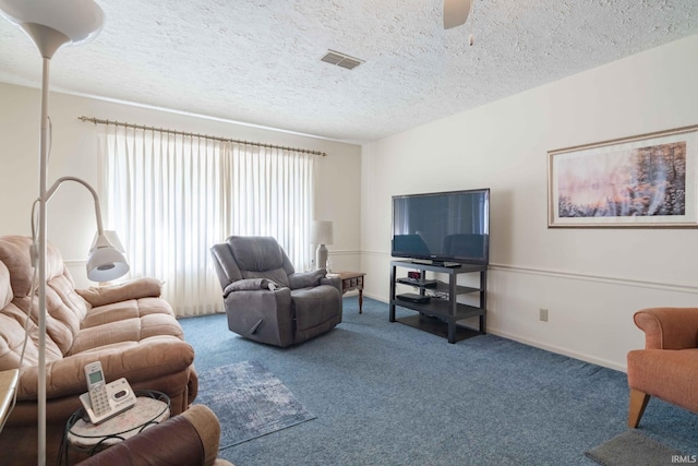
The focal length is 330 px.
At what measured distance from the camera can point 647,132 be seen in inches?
97.7

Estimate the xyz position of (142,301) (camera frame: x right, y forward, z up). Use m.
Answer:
(-1.81, 2.88, -0.60)

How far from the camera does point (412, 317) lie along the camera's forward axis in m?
4.07

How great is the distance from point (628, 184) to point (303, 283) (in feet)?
10.2

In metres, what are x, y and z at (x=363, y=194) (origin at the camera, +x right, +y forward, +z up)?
(0.24, 5.45, 0.63)

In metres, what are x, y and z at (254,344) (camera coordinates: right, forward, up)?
(-0.92, 3.21, -1.08)

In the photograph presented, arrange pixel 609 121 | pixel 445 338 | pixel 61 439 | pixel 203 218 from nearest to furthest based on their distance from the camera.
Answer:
pixel 61 439, pixel 609 121, pixel 445 338, pixel 203 218

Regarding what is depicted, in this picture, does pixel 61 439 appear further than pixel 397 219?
No

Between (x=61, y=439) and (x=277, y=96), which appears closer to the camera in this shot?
(x=61, y=439)

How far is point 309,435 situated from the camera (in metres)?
1.82

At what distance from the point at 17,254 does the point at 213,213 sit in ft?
8.00

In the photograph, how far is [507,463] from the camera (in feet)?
5.29

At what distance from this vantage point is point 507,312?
3387 millimetres

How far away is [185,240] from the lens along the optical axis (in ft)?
13.1

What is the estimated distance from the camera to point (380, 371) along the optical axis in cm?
260

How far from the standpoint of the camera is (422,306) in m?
3.62

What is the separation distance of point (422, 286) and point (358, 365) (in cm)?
136

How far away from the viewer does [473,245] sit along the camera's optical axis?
3318mm

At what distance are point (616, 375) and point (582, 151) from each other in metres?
1.82

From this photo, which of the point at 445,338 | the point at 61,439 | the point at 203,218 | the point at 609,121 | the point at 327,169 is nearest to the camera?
the point at 61,439

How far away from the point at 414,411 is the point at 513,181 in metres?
2.44

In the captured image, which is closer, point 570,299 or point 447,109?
point 570,299

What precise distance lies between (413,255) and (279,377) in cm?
210
